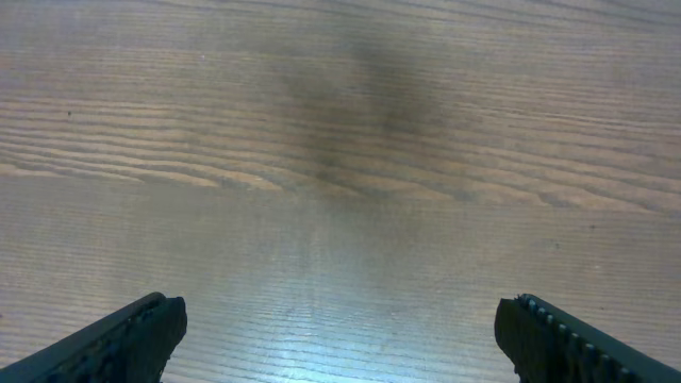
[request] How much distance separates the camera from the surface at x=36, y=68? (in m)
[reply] approx. 0.356 m
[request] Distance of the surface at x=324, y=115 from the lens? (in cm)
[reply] approx. 34.1 cm
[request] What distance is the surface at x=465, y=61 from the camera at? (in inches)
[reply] approx. 13.8 in
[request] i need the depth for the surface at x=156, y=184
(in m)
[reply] approx. 0.329 m
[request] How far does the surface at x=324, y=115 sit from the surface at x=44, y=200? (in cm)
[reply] approx. 28.1 cm
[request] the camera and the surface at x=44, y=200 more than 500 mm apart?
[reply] no
